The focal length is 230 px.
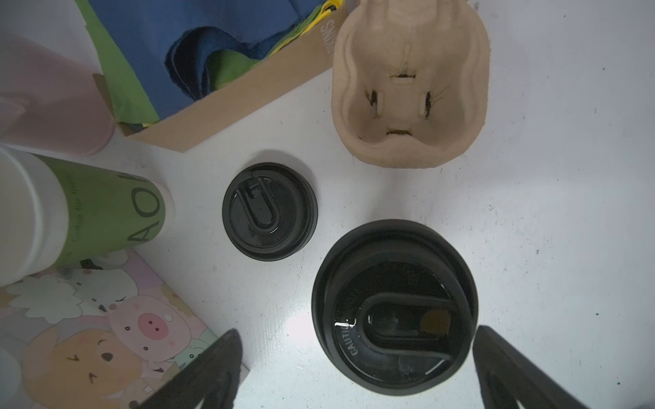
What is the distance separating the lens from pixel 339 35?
0.16 metres

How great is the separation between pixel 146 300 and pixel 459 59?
33.5 centimetres

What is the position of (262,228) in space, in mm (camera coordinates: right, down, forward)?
(-68, 15, 207)

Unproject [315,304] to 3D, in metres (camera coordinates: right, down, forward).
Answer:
(-0.012, 0.047, 0.125)

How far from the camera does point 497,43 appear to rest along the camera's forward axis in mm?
218

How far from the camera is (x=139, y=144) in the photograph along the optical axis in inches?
9.78

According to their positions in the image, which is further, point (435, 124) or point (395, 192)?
point (395, 192)

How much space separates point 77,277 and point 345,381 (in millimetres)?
256

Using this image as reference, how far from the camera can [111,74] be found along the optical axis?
19.8 centimetres

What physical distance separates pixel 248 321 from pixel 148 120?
0.20 m

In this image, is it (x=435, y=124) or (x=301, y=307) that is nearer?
(x=435, y=124)

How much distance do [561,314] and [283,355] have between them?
27.4cm

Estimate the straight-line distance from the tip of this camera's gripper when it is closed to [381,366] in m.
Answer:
0.04

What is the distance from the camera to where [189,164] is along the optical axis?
24.5cm

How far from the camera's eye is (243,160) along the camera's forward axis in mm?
239

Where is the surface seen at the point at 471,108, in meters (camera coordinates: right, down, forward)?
(0.094, -0.067, 0.160)

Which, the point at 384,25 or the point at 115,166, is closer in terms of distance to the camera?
the point at 384,25

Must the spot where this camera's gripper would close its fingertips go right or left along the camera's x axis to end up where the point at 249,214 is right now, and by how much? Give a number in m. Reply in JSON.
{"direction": "left", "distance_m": 0.084}

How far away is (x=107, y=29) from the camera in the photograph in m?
0.20

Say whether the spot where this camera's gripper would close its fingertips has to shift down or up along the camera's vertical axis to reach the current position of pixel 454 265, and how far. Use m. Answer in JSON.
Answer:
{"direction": "up", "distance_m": 0.025}

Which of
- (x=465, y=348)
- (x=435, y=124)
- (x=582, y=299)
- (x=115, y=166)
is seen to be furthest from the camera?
(x=115, y=166)

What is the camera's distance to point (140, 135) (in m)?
0.19

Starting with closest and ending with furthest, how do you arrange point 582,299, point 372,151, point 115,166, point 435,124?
point 372,151, point 435,124, point 582,299, point 115,166

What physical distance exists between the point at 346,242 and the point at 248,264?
158 millimetres

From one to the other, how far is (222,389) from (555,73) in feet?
1.09

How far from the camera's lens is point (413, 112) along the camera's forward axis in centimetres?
20.0

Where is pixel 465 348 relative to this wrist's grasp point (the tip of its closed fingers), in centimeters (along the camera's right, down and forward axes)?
(5.7, 1.2, 1.7)
